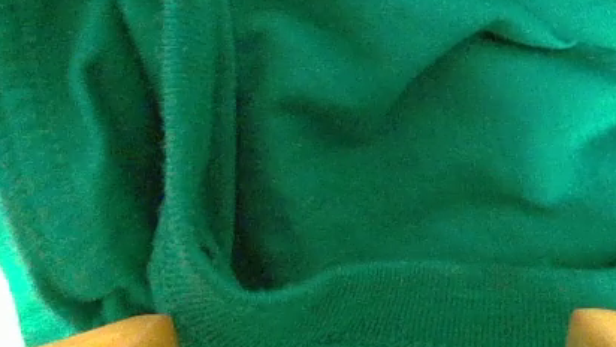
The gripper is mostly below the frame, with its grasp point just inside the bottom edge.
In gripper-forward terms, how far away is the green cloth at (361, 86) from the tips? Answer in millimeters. 33
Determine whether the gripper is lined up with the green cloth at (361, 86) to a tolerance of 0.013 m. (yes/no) No.
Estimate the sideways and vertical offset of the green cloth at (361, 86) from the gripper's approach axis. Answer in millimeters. left: 2, up: 31
